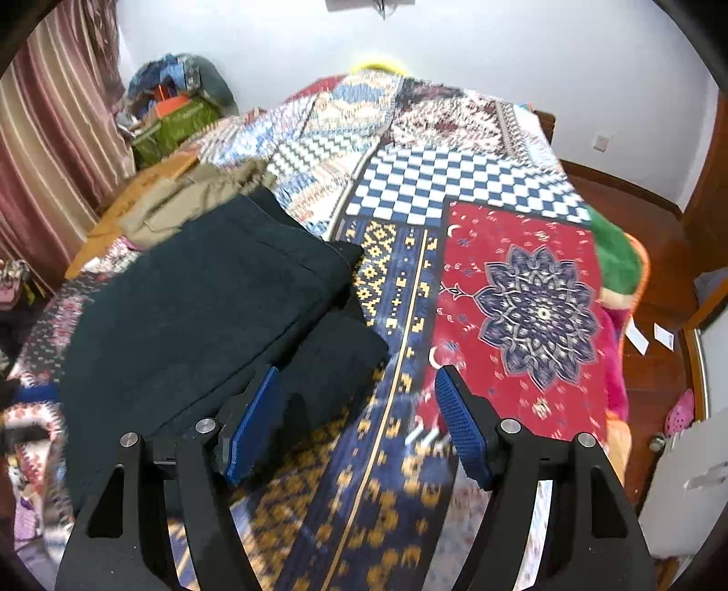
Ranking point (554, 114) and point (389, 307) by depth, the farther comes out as point (554, 114).
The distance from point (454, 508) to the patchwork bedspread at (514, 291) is 0.165 m.
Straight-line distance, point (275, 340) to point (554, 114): 1.642 m.
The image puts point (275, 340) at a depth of 0.152 m.
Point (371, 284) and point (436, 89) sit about 0.561 m from each other.
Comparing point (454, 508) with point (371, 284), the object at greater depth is point (371, 284).
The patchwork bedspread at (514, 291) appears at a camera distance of 0.201 m.
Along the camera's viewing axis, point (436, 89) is 0.480 m out.
